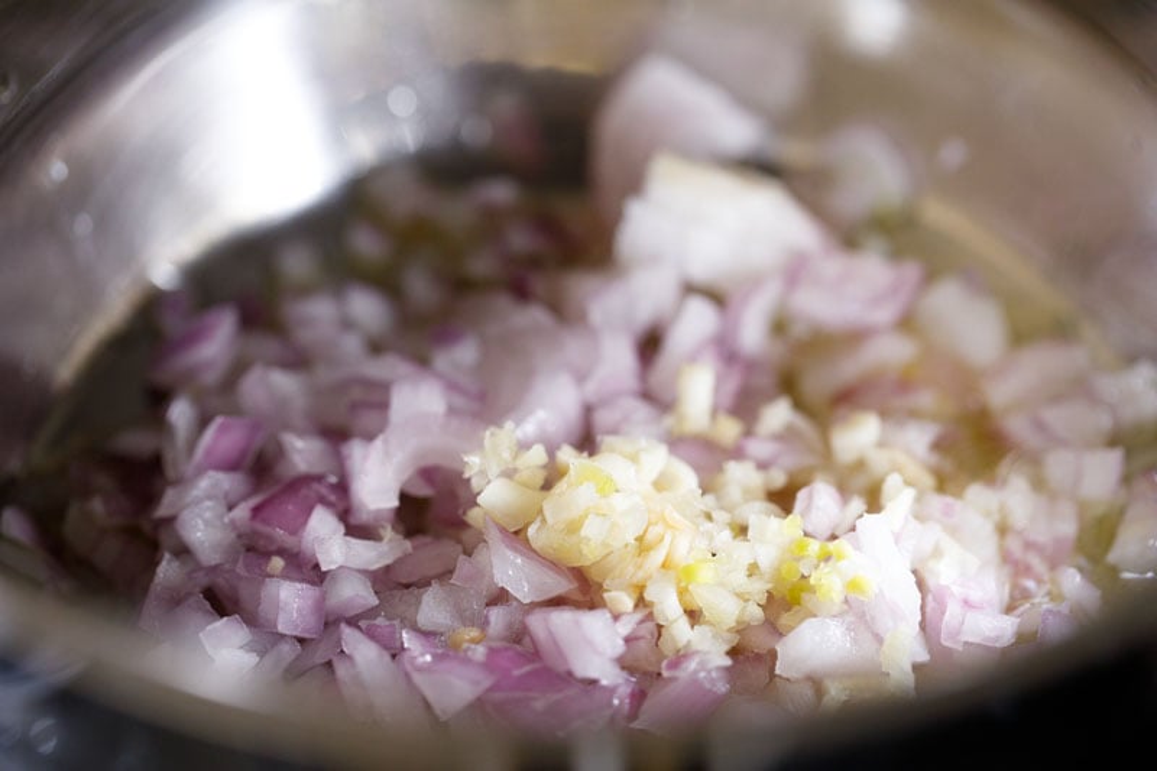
**Question:** In this image, is the minced garlic pile at (683, 524) narrower than 20 mm?
A) No
B) Yes
**Answer:** A) No

**Question:** Need to know how long the white onion piece at (715, 224) is before moving on.
A) 14 mm
B) 29 mm
**Answer:** B) 29 mm

**Question:** Let me know the depth of the minced garlic pile at (683, 524).
A) 423 mm
B) 862 mm
C) 208 mm
D) 102 mm
**Answer:** C) 208 mm

**Question:** How far back from the lens is the white onion piece at (715, 224)?
A) 2692 mm
B) 1233 mm
C) 564 mm
D) 258 mm
**Answer:** D) 258 mm

